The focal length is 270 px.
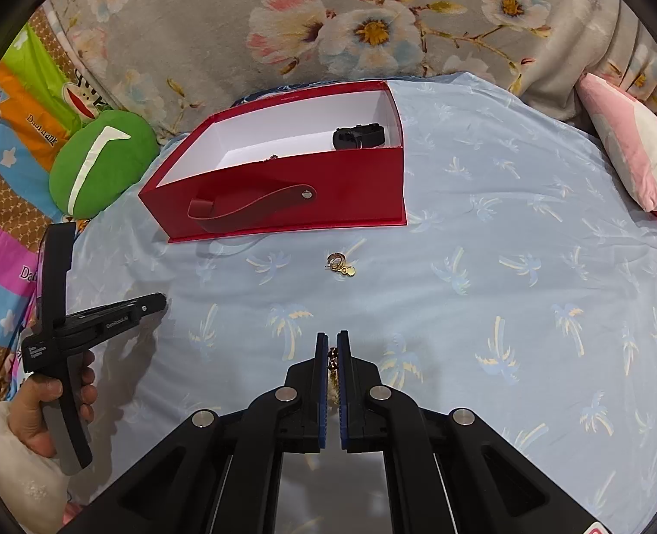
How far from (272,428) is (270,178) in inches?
9.07

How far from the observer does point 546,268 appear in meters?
0.205

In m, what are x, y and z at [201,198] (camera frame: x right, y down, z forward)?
(-0.145, -0.079, 0.274)

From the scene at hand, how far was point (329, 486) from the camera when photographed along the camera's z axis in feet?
0.455

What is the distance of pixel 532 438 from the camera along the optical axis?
4.84 inches

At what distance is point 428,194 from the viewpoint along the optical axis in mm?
297

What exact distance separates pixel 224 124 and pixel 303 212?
1.010ft

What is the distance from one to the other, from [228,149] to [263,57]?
229mm

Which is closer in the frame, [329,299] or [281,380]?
[281,380]

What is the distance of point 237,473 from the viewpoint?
0.149ft

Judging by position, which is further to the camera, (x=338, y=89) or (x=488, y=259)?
(x=338, y=89)

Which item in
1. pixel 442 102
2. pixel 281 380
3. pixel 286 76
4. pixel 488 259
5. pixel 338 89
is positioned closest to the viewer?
pixel 281 380

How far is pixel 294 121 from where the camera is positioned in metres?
0.421

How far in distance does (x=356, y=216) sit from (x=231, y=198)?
137mm

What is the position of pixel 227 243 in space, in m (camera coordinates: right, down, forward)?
(-0.123, -0.030, 0.308)

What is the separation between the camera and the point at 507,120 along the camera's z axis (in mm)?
366

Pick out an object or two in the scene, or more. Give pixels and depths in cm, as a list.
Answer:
- red box [288,201]: 26.3 cm

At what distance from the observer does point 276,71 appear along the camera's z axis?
47.0 centimetres
